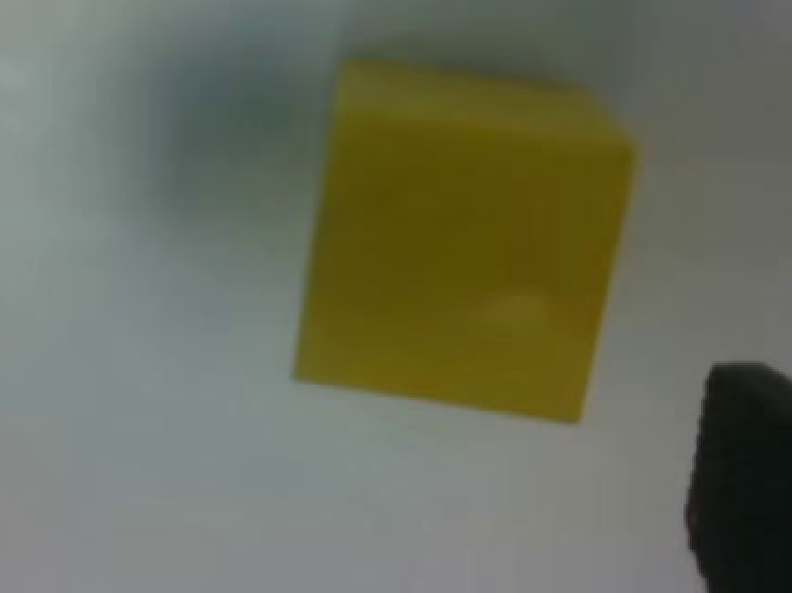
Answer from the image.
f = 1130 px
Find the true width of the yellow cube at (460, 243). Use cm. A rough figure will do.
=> 4cm
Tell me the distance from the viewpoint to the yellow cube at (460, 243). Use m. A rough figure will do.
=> 0.14m
